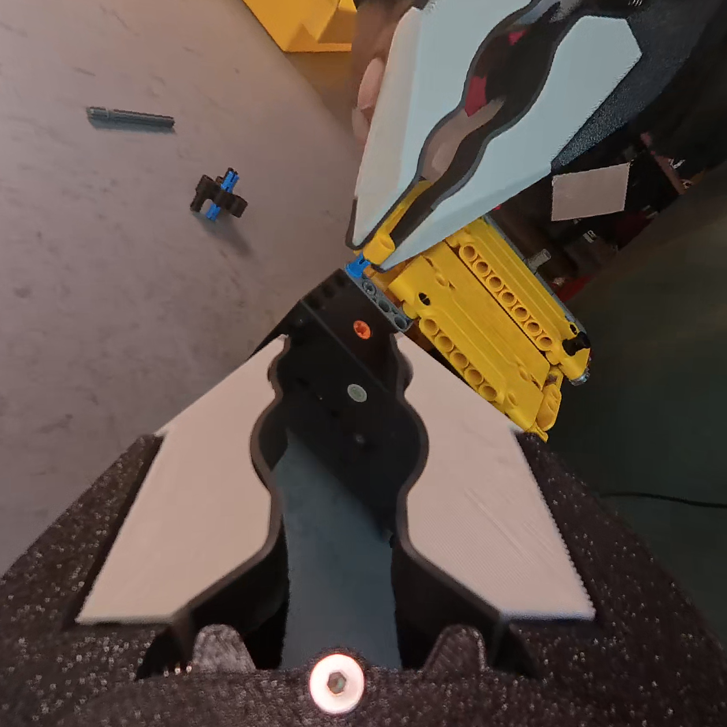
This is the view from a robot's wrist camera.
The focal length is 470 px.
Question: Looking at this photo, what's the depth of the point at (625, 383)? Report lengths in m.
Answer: Its depth is about 0.223 m.

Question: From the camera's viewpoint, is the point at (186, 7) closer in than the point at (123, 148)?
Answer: no

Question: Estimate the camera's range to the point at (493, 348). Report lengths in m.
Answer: Roughly 0.170 m from the viewpoint.

